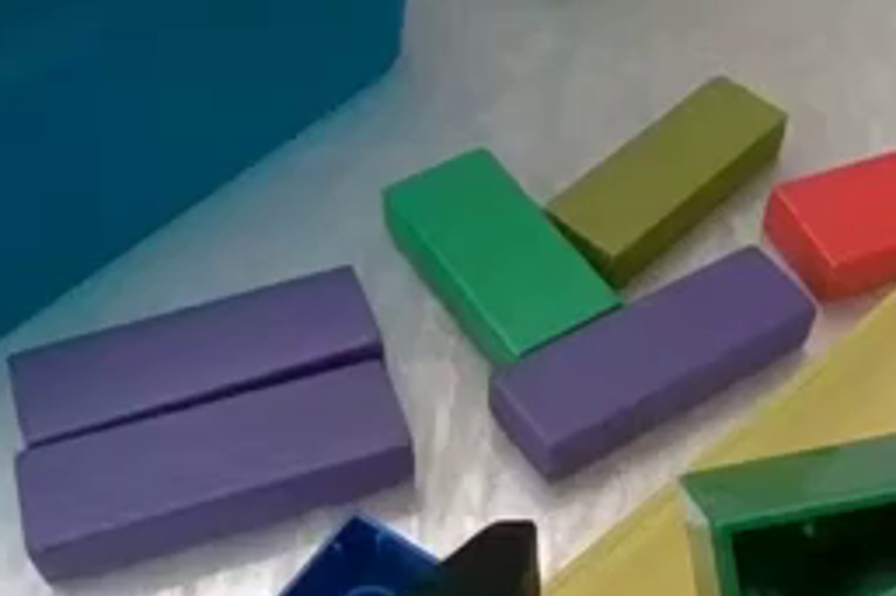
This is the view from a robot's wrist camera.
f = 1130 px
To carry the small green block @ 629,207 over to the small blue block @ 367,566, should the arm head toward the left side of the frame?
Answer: Yes
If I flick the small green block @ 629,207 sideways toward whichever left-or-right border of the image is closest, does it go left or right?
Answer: Right
